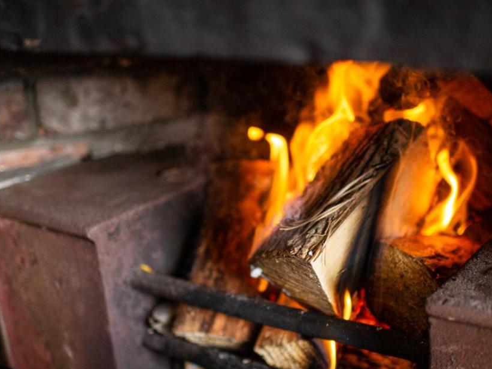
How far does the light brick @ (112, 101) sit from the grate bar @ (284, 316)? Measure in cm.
41.2 cm.

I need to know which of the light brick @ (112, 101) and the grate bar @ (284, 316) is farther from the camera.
The light brick.

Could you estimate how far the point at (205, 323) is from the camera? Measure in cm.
86.4 cm.

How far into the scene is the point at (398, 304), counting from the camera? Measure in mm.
766 mm.

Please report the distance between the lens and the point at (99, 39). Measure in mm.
603 mm.

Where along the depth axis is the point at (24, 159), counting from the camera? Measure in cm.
98.4 cm.

